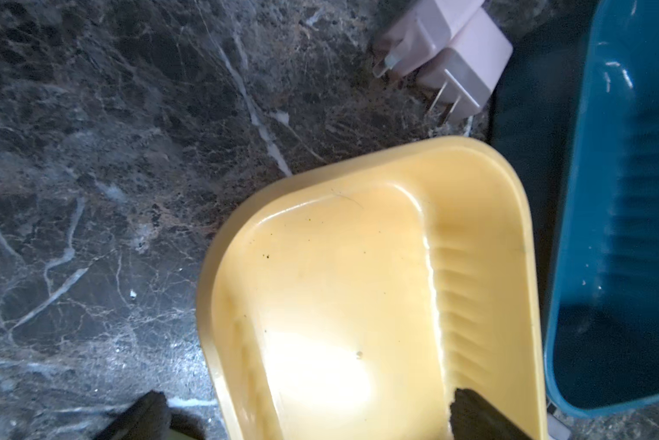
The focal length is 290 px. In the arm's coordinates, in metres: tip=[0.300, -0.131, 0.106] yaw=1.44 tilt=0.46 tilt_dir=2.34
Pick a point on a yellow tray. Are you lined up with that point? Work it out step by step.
Yellow tray: pixel (368, 287)
Spot straight below the gripper: (263, 311)
Error right in the image ≈ 0.071 m
Error up in the image ≈ 0.008 m
Image right, in the arm's axes = (cos(yaw), sin(yaw)) = (cos(1.44), sin(1.44)) = (0.130, 0.991)
Image up, in the arm's axes = (-sin(yaw), cos(yaw)) = (-0.991, 0.130)
Move = error right × image right + error up × image up = 0.071 × (0.130, 0.991) + 0.008 × (-0.991, 0.130) = (0.001, 0.071) m
Goal = tip + move = (0.300, -0.131) + (0.001, 0.071) = (0.301, -0.060) m
Length of the move = √(0.001² + 0.071²) = 0.071 m
Lined up (within 0.02 m)? 0.071 ≥ 0.02, so no
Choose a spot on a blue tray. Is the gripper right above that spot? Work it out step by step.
Blue tray: pixel (616, 81)
Spot straight below the gripper: (263, 311)
Error right in the image ≈ 0.281 m
Error up in the image ≈ 0.149 m
Image right, in the arm's axes = (cos(yaw), sin(yaw)) = (cos(1.44), sin(1.44)) = (0.130, 0.991)
Image up, in the arm's axes = (-sin(yaw), cos(yaw)) = (-0.991, 0.130)
Move = error right × image right + error up × image up = 0.281 × (0.130, 0.991) + 0.149 × (-0.991, 0.130) = (-0.111, 0.298) m
Goal = tip + move = (0.300, -0.131) + (-0.111, 0.298) = (0.189, 0.167) m
Length of the move = √((-0.111)² + 0.298²) = 0.318 m
Lined up (within 0.02 m)? 0.318 ≥ 0.02, so no
